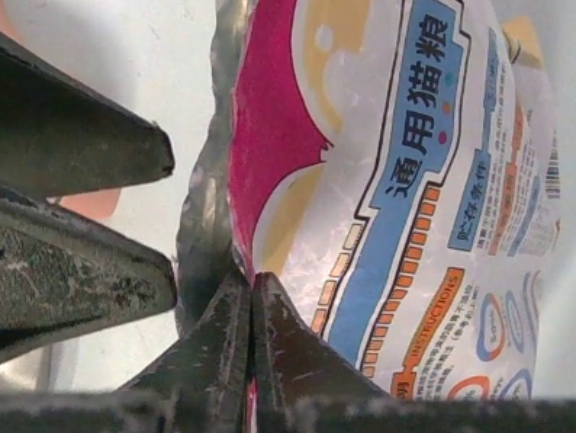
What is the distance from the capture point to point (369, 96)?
0.161 metres

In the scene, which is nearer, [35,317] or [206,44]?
[35,317]

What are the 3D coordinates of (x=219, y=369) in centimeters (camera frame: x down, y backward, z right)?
(2.1, -8.8, -1.0)

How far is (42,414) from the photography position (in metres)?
0.033

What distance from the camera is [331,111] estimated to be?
0.153 metres

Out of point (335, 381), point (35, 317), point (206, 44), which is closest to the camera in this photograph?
point (335, 381)

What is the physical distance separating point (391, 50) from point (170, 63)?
0.312 meters

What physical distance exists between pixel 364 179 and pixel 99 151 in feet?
0.237

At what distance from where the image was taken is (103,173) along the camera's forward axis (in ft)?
0.568

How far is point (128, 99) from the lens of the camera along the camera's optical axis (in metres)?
0.452

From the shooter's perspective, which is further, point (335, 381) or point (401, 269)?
point (401, 269)

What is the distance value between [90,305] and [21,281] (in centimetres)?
1.4

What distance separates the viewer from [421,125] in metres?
0.176

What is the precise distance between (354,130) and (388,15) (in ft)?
0.103

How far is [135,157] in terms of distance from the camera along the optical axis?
6.78 inches

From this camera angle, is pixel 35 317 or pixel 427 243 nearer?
pixel 35 317

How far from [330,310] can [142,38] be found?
0.343 metres

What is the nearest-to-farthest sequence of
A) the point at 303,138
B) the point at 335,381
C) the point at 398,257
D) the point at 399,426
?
the point at 399,426 < the point at 335,381 < the point at 303,138 < the point at 398,257

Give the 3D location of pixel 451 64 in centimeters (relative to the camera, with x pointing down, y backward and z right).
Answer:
(-4.4, -18.3, 4.7)

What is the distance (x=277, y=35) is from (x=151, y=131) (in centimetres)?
5.0

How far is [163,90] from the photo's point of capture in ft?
1.468

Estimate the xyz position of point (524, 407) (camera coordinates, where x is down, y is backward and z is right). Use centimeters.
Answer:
(1.0, -3.5, 1.3)

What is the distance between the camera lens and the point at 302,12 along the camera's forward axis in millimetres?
142
